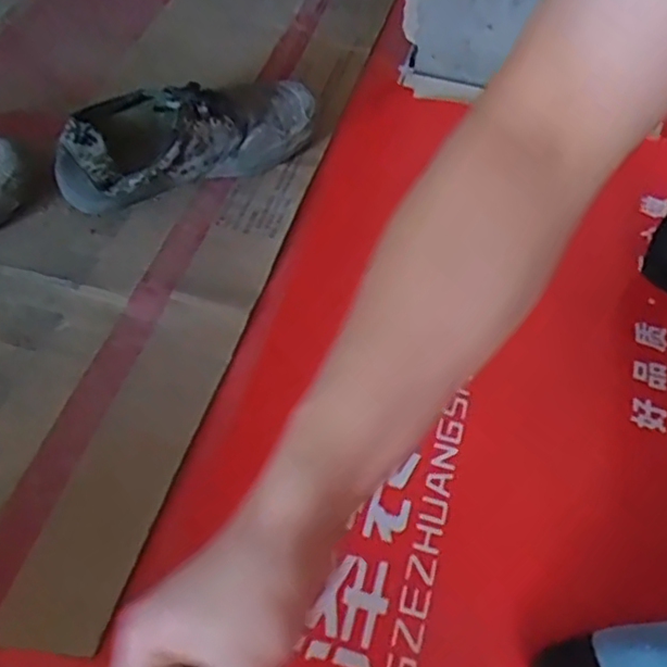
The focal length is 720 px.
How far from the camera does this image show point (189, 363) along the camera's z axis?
59.3cm

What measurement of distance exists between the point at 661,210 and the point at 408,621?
48.2 centimetres

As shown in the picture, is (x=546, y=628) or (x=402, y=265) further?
(x=546, y=628)

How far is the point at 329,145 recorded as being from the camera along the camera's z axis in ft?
2.525

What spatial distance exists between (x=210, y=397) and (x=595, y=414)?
317mm

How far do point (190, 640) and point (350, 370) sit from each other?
5.53 inches

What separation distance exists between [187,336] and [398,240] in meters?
0.296

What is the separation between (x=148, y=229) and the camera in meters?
0.703

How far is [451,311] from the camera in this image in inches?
13.68

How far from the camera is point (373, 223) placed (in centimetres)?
73.7

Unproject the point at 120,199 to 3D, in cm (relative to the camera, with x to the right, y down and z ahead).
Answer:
(-20.4, -12.8, 68.5)

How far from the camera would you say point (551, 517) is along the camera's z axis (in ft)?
1.771

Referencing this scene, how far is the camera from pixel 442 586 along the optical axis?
0.506 meters

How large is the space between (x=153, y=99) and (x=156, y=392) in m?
0.306

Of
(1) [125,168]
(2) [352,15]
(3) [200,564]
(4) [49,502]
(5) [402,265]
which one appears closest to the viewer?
(3) [200,564]

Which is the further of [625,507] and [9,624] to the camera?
[625,507]

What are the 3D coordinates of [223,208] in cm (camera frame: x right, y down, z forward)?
(-11.0, -12.5, 71.5)

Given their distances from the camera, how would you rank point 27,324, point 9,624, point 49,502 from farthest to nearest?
point 27,324
point 49,502
point 9,624

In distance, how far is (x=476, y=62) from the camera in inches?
32.09

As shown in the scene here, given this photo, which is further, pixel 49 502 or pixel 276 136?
pixel 276 136

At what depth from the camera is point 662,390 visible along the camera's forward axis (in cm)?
60.9

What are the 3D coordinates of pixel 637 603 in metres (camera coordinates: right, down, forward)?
(0.215, 0.191, 0.505)

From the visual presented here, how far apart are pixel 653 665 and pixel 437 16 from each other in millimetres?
653
